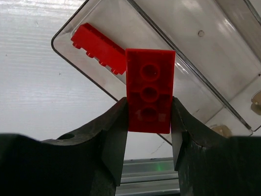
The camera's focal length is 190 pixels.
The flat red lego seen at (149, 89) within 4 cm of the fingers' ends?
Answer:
Yes
